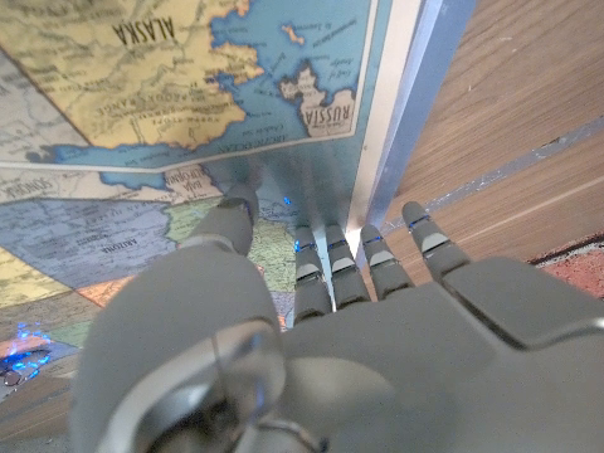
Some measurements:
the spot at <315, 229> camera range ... 18.1 centimetres.
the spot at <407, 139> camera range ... 14.6 centimetres.
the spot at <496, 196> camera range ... 24.1 centimetres.
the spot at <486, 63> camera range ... 13.7 centimetres.
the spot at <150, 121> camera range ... 10.5 centimetres.
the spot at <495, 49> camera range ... 13.2 centimetres.
